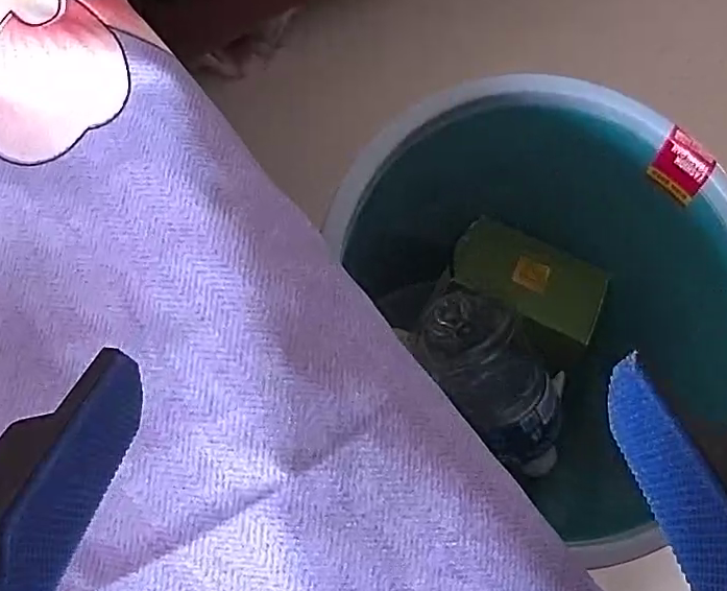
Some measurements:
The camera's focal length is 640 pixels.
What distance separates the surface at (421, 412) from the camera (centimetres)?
Depth: 18.5 cm.
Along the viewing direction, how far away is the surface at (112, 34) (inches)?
Somewhere near 7.7 in.
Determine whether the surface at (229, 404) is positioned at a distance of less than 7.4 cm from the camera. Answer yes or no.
No.
